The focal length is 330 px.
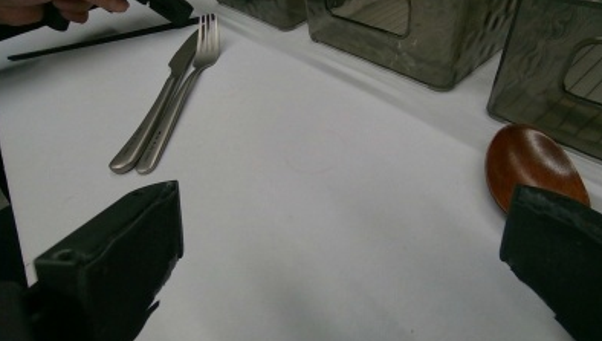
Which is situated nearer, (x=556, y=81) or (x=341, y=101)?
(x=556, y=81)

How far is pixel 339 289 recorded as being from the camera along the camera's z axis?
14.9 cm

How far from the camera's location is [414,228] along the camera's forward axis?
0.535 feet

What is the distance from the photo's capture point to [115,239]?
6.2 centimetres

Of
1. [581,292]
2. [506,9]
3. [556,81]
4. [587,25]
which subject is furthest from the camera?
[506,9]

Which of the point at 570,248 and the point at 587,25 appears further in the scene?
the point at 587,25

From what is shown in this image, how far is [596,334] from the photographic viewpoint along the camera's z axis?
0.207 ft

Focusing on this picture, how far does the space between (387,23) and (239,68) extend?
144 millimetres

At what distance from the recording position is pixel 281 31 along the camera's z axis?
338 mm

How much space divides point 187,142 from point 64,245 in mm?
188

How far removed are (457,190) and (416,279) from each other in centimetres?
5.6

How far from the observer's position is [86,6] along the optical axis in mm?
356

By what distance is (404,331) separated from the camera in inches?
5.23

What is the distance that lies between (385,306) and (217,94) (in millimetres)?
210

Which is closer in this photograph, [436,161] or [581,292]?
[581,292]

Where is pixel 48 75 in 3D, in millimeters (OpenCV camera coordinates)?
(-271, -102, 357)

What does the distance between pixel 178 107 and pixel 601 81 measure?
0.300m

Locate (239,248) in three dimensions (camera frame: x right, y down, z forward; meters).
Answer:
(-0.032, 0.040, 0.172)

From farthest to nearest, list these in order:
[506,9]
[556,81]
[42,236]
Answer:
[506,9]
[42,236]
[556,81]

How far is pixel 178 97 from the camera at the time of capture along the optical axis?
27.8 centimetres

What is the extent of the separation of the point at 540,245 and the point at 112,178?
238 mm

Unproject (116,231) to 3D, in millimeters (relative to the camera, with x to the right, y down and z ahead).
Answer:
(-35, 12, 63)

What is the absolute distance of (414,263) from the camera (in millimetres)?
151
